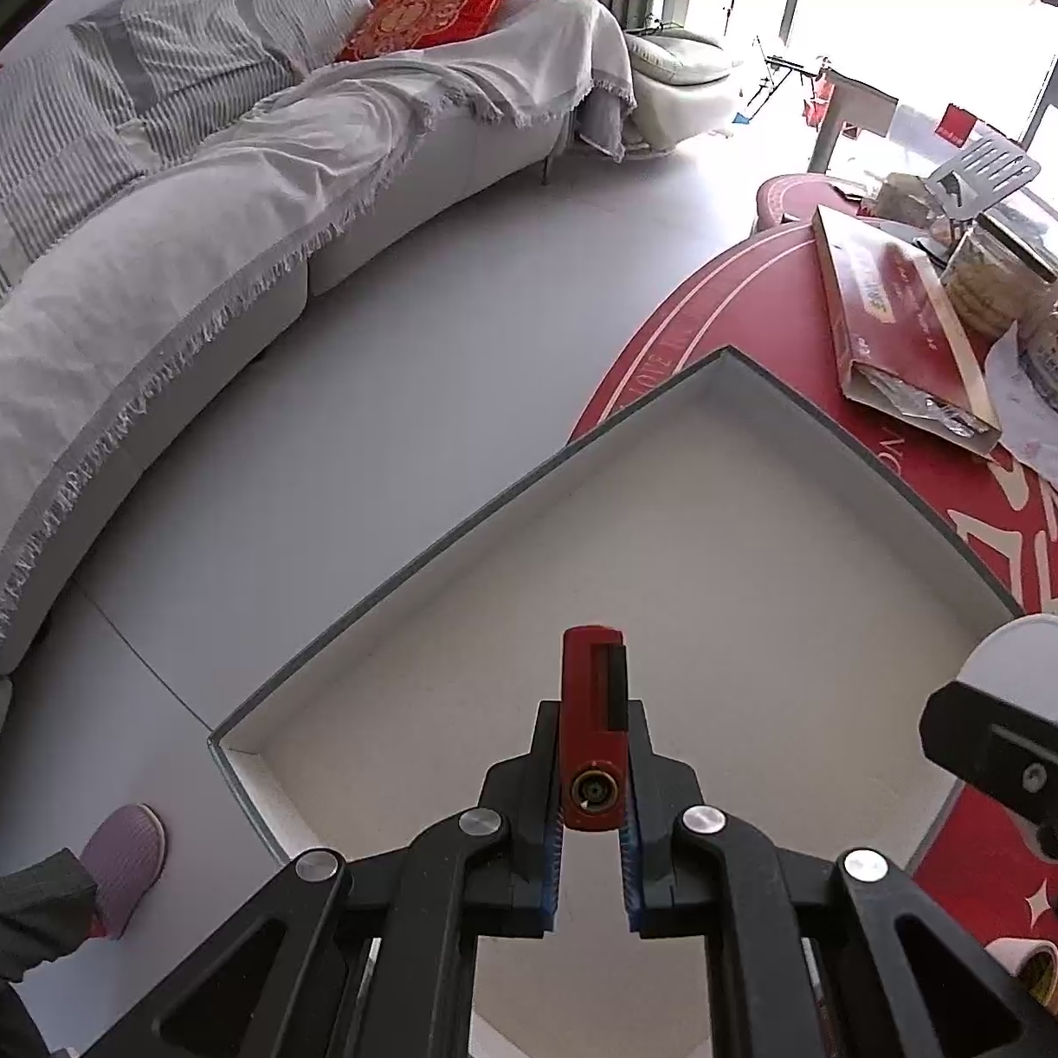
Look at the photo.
Query: Estimate the physical length of the small red card-like gadget located at <592, 734> from the picture. Measure in mm. Roughly is fine. Digits only.
Result: 33
Query: How wide is the small red card-like gadget located at <592, 734>, so I know how far to open the claw, in mm? Roughly is fine. Digits only.
Result: 11
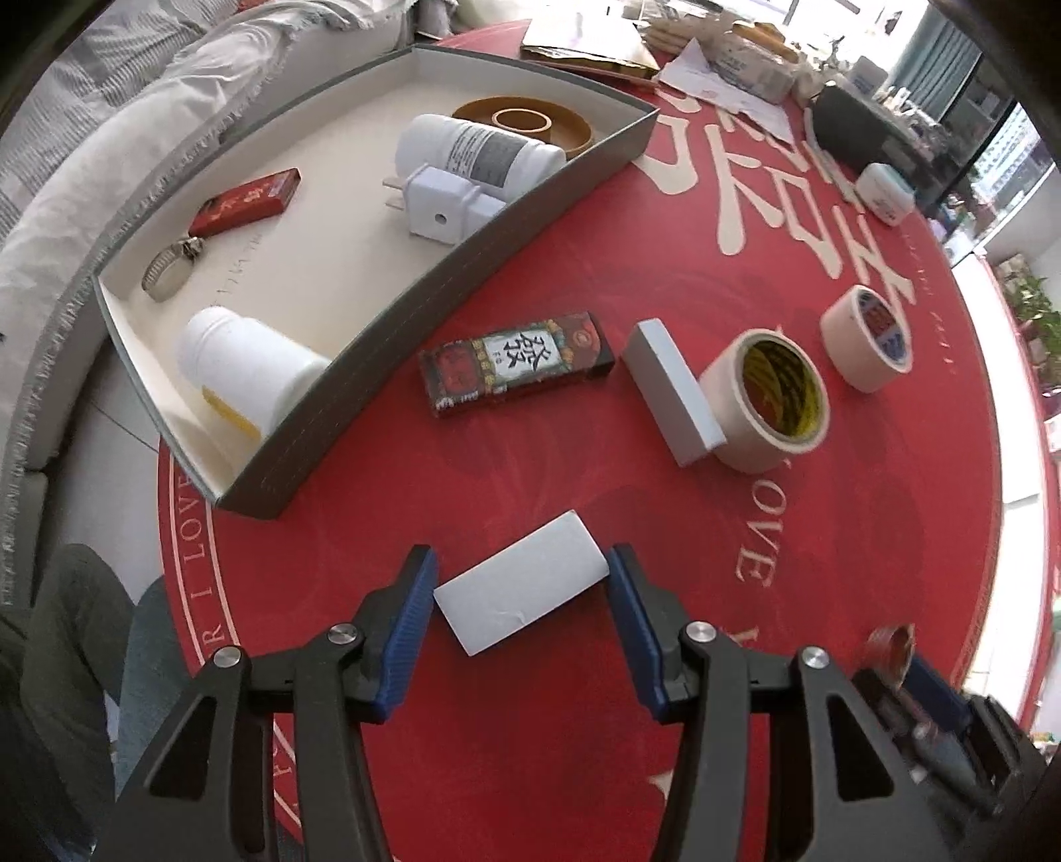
Query: Estimate the physical length of the white rectangular block located at <539, 573> from the picture. Measure in mm. Roughly is fine. Digits only.
Result: 50
